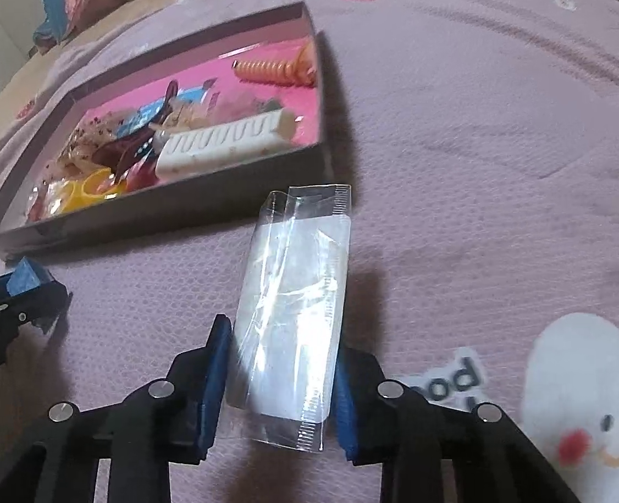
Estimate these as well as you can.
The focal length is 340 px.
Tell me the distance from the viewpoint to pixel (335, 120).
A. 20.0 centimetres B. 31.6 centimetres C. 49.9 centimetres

A. 20.0 centimetres

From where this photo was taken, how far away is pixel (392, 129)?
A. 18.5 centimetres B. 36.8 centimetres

A. 18.5 centimetres

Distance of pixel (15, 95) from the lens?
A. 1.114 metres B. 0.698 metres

B. 0.698 metres

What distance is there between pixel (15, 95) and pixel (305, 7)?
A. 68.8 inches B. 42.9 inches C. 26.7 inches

B. 42.9 inches

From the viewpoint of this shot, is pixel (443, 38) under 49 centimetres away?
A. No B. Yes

B. Yes

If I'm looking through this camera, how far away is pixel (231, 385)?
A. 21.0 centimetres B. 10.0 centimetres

B. 10.0 centimetres

